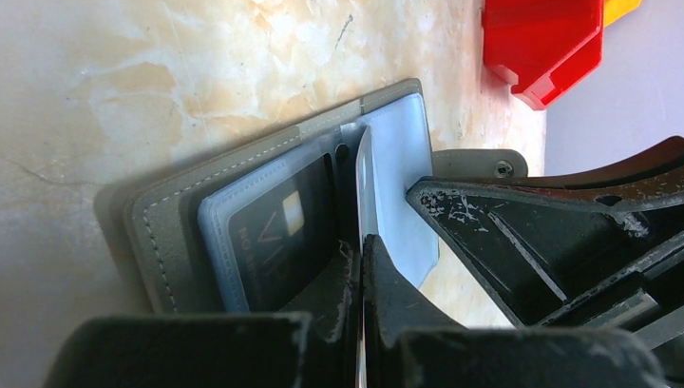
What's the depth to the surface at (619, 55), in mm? about 646 millimetres
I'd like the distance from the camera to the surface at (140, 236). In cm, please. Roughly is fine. about 9 centimetres
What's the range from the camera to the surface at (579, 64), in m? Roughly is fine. about 0.36 metres
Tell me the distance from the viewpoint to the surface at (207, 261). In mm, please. about 102 millimetres
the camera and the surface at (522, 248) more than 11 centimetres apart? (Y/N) Y
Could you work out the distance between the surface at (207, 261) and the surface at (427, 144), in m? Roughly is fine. about 0.14 metres
